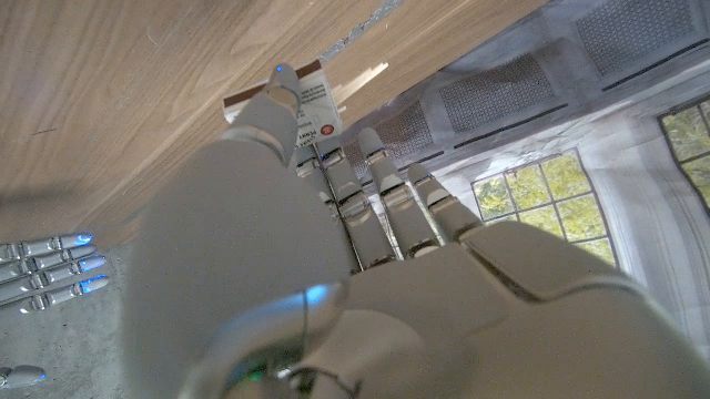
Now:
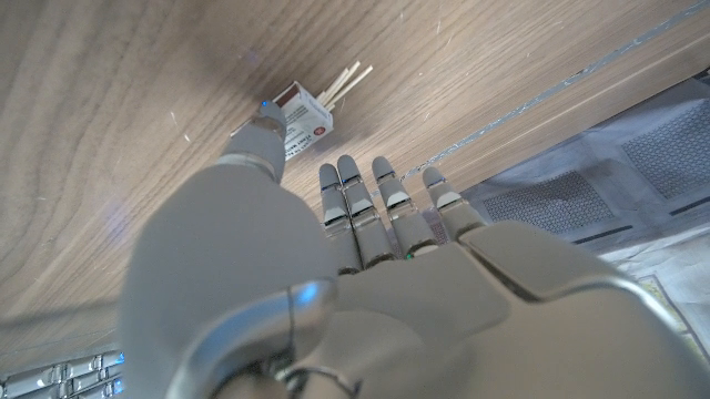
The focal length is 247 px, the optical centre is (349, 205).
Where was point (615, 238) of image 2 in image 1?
[551, 117]
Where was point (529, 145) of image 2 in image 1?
[486, 16]
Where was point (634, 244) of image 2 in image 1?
[566, 121]
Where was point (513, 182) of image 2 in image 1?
[469, 68]
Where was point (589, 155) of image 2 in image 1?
[544, 35]
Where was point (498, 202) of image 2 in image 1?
[453, 89]
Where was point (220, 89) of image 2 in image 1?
out of view
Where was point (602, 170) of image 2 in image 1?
[553, 50]
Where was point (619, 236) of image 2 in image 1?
[555, 114]
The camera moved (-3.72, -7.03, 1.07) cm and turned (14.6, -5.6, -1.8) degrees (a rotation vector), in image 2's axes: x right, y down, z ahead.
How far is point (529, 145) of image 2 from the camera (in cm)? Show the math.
In image 1: (486, 16)
Lens distortion: small, but non-square pixels can throw off triangulation
Depth ≈ 40.9 cm
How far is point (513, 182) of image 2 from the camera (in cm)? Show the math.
In image 1: (469, 68)
Lens distortion: small, but non-square pixels can throw off triangulation
Depth ≈ 49.7 cm
